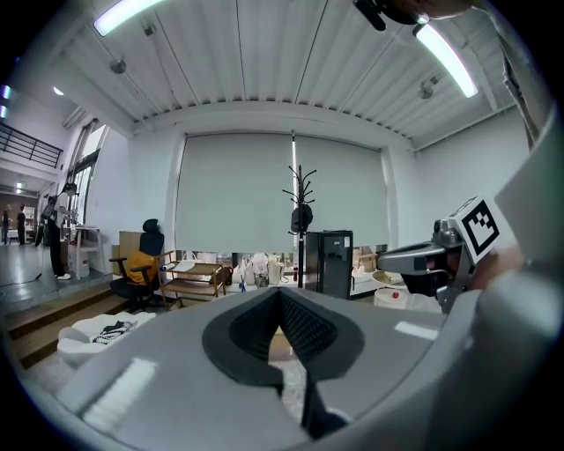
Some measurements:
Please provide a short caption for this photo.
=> Gripper's view of a bright indoor workspace
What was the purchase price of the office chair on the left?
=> The photo cannot show that.
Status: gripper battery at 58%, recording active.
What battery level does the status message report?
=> 58%
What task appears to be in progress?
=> The gripper does not appear to be handling any clear object, so the specific task cannot be determined.
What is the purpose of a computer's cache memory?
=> It stores frequently used data close to the processor so that it can be accessed more quickly.
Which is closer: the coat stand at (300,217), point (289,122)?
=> The coat stand at (300,217).
